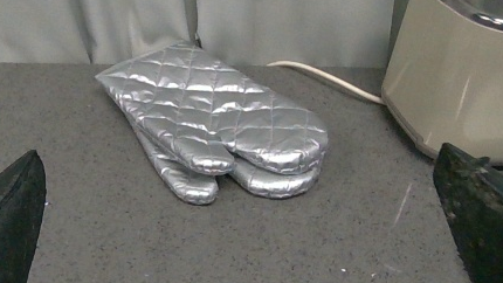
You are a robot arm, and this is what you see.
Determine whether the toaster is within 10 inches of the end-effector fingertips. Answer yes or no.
no
